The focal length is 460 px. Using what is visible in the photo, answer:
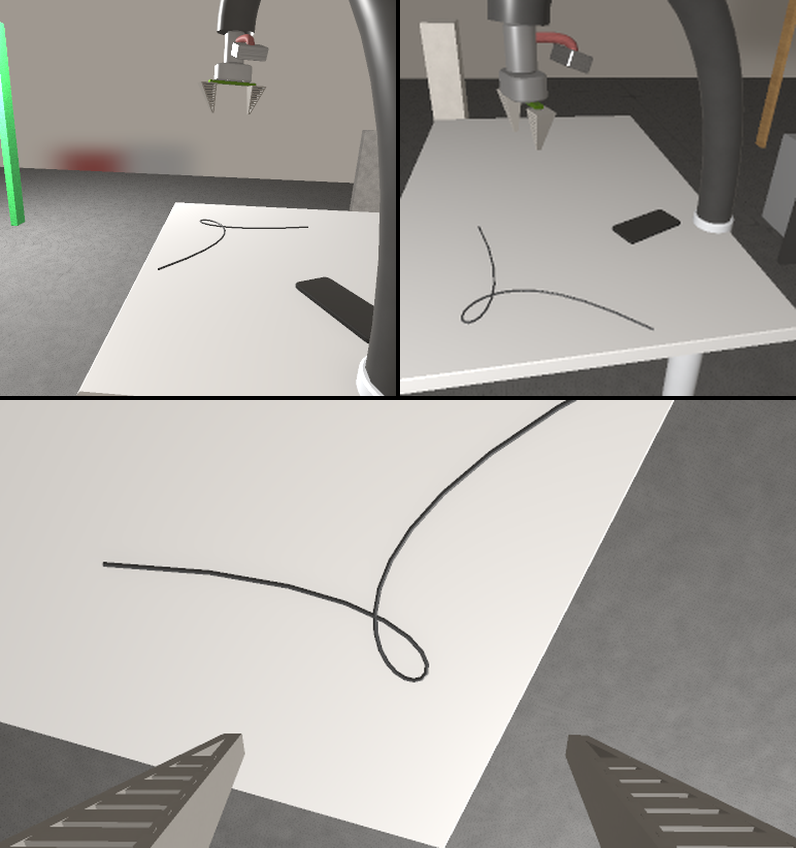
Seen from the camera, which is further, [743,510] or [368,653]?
[743,510]

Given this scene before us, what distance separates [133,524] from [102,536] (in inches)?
1.11

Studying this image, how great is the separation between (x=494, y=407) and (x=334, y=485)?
133mm

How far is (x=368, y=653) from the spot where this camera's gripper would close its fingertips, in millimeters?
301

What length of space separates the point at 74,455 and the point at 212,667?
7.76 inches

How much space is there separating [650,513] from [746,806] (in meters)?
0.885

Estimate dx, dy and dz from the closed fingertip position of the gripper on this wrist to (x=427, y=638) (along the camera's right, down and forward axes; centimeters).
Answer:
(2.4, -1.7, 29.4)

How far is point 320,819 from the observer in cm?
129.7

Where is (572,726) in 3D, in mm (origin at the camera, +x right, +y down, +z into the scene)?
(447, 262, 1189)

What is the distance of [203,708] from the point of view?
432 millimetres

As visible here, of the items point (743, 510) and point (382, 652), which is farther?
point (743, 510)

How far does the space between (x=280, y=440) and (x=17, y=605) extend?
10.71 inches

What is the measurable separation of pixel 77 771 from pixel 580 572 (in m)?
1.401

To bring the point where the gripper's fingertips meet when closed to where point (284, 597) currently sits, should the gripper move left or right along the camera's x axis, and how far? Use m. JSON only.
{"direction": "left", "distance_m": 0.098}

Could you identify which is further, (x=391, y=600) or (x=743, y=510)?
(x=743, y=510)

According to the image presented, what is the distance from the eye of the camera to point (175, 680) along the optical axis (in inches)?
16.62

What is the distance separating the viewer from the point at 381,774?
0.457m

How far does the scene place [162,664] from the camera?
16.40 inches

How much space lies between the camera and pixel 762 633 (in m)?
1.098

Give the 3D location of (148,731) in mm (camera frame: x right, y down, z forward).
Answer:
(-237, 102, 441)

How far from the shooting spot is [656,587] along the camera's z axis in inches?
41.75

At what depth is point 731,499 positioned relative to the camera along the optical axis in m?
0.993

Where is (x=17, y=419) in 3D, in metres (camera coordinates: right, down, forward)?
(-0.285, -0.153, 0.347)

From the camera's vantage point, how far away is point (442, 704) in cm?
42.9
